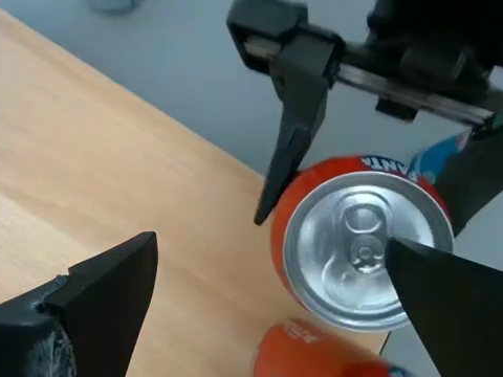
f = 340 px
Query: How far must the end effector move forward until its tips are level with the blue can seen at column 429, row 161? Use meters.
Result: 0.187 m
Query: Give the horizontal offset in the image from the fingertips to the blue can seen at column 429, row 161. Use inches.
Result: 6.0 in to the right
